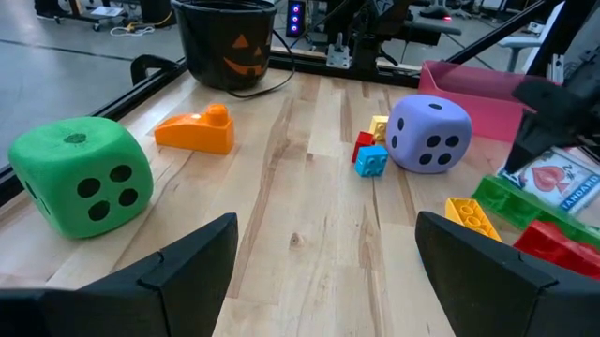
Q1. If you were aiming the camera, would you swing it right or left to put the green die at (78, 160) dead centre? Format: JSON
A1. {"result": "left"}

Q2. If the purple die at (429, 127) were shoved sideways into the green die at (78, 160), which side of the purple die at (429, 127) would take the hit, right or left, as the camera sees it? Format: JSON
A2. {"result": "left"}

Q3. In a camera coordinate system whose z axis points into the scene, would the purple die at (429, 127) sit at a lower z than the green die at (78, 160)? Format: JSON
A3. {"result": "no"}

